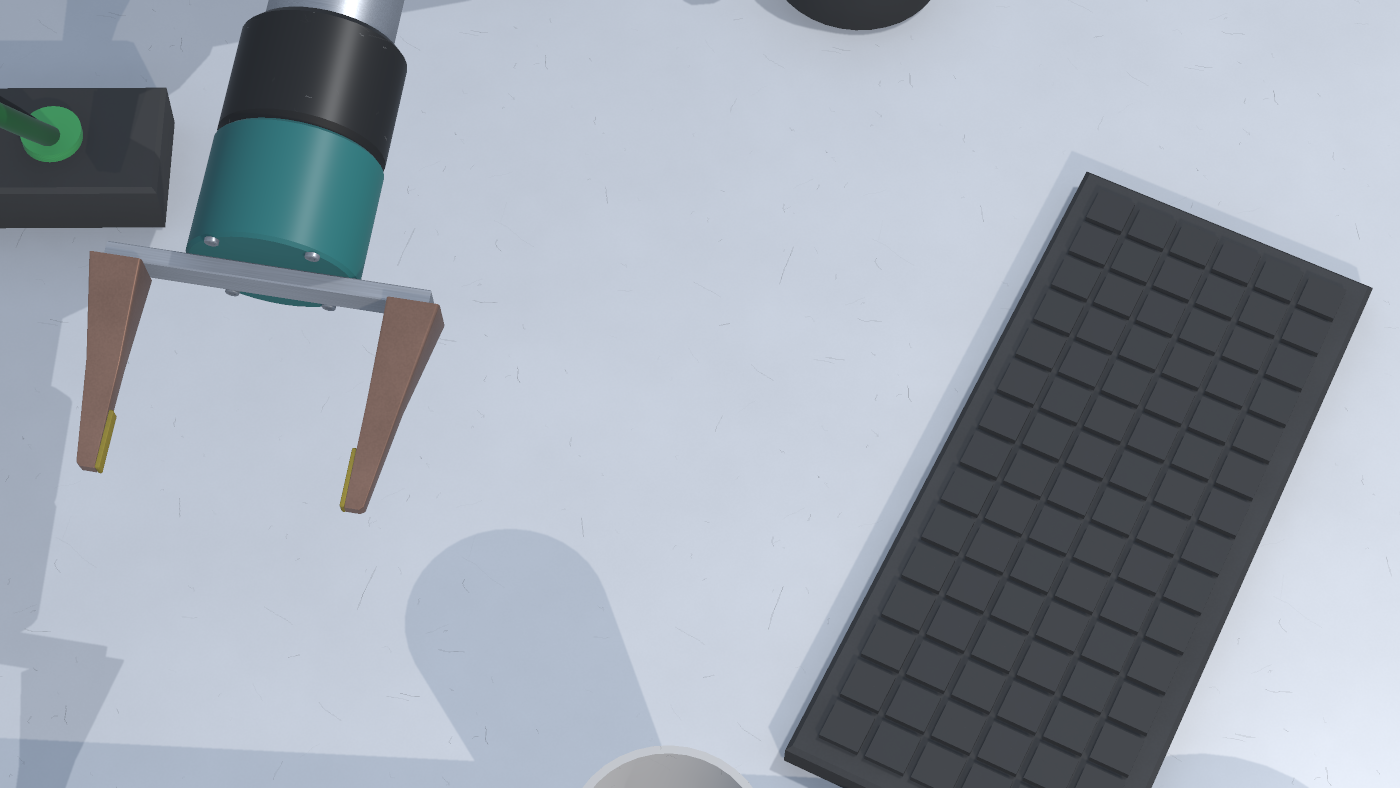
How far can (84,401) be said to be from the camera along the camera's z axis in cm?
91.8

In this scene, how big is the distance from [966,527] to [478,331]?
22.1 cm

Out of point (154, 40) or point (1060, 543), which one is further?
point (154, 40)

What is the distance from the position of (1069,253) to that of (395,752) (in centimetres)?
35.1

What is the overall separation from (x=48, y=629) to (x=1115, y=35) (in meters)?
0.533

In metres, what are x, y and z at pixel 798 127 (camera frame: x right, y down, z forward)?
(0.043, -0.117, 1.217)

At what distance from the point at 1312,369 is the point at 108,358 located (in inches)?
19.67

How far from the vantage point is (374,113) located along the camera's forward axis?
0.942m

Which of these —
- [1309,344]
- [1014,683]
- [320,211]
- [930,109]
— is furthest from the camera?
[930,109]

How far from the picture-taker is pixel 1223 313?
3.782ft

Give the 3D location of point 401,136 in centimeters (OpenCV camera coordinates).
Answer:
(-13.0, -11.2, 120.9)

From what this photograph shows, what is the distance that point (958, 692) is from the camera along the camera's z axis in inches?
41.83

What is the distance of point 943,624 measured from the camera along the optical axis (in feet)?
3.533

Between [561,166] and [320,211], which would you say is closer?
[320,211]

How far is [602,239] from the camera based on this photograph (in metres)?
1.185

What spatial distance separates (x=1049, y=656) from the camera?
107.1 cm

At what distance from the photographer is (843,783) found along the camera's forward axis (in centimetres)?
105.4
